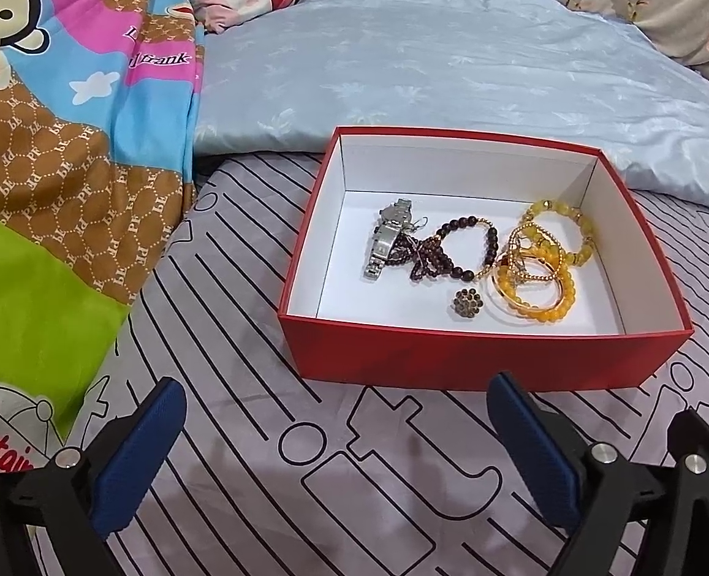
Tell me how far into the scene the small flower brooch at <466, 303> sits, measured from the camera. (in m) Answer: In camera coordinates, the small flower brooch at <466, 303> has a depth of 0.234 m.
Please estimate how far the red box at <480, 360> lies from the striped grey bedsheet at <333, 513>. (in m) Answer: The real-world distance between the red box at <480, 360> and the striped grey bedsheet at <333, 513> is approximately 0.107 m.
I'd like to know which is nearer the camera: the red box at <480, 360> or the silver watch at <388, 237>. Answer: Of the red box at <480, 360> and the silver watch at <388, 237>, nearest the camera position is the red box.
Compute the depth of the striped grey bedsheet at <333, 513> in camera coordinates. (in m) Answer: In this image, the depth of the striped grey bedsheet at <333, 513> is roughly 0.169 m.
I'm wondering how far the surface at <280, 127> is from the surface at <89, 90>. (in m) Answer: In the real scene, the surface at <89, 90> and the surface at <280, 127> are separated by 0.232 m, point to point.
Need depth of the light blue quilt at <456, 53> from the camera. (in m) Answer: The range from the camera to the light blue quilt at <456, 53> is 0.462 m.
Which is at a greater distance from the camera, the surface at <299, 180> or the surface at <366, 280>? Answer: Of the pair the surface at <299, 180> and the surface at <366, 280>, the one farther out is the surface at <299, 180>.
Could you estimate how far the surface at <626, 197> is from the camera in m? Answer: From the lens, the surface at <626, 197> is about 0.222 m away.
